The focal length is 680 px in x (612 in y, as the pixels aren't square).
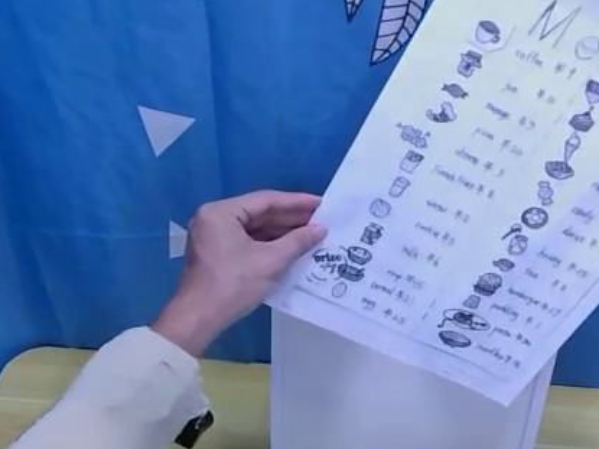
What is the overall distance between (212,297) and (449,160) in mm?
188

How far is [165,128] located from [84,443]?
0.350 meters

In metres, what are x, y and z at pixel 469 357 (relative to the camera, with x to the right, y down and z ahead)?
(0.127, 0.111, 0.505)

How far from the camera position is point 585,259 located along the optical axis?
1.531 feet

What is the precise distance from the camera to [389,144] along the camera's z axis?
1.520 feet

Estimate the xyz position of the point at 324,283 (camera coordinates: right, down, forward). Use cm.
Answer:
(1.8, 4.8, 49.4)

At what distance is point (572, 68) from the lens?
17.01 inches

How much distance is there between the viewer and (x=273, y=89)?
587mm

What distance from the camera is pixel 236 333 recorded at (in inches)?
28.63

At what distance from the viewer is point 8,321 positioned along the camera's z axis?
82.9 centimetres

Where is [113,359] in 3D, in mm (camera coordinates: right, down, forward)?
(-106, 85, 380)

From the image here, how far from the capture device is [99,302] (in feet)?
2.580

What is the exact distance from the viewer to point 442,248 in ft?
1.575

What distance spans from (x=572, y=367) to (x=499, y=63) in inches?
19.08

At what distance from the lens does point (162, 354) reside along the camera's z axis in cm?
38.0
